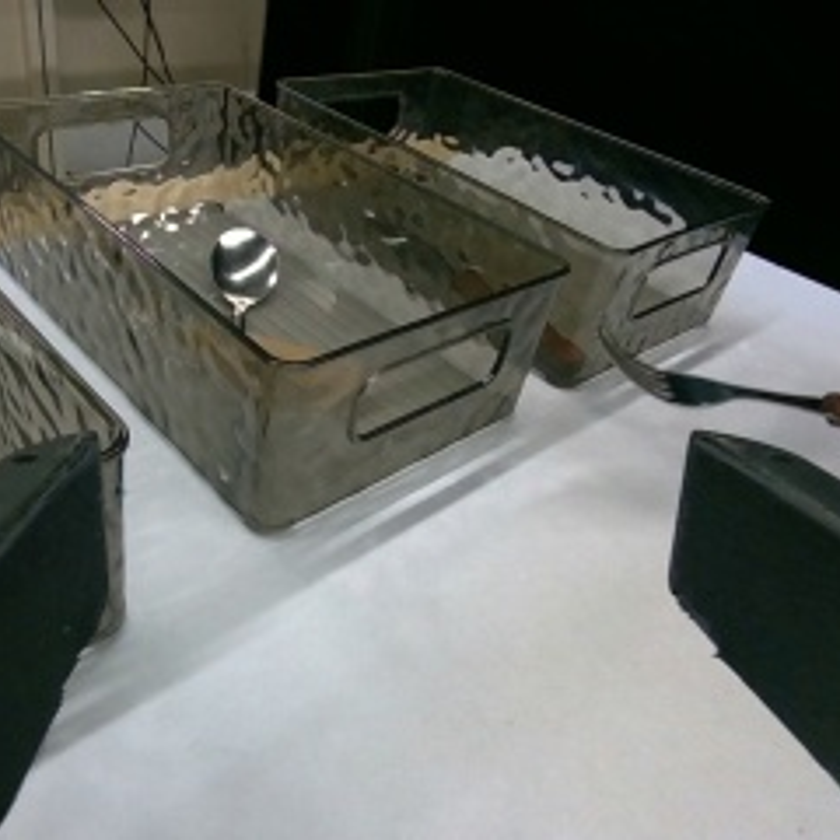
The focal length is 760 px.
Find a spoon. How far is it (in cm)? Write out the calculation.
Location: (243, 267)
Endpoints: (215, 278), (274, 278)
Apparent size = 274 − 215 = 59 px
True size ≈ 3.1 cm
Distance from the camera = focal length × true size / apparent size = 760 × 3.1 / 59 = 39.9 cm
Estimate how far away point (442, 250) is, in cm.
36.1
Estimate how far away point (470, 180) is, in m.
0.380
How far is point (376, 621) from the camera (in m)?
0.253
